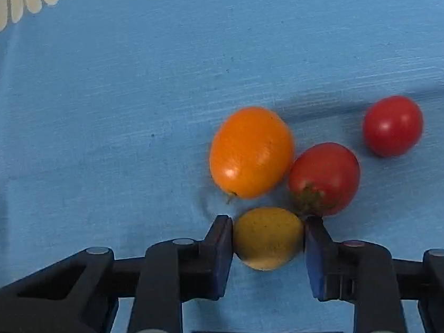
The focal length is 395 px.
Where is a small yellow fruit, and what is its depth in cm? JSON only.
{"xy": [268, 237], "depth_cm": 13.5}
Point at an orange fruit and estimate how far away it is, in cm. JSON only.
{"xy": [251, 151], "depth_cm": 15.8}
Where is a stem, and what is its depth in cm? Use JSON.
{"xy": [314, 198], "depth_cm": 15.8}
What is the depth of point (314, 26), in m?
0.227
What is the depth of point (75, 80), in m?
0.200
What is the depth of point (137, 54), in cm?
21.0
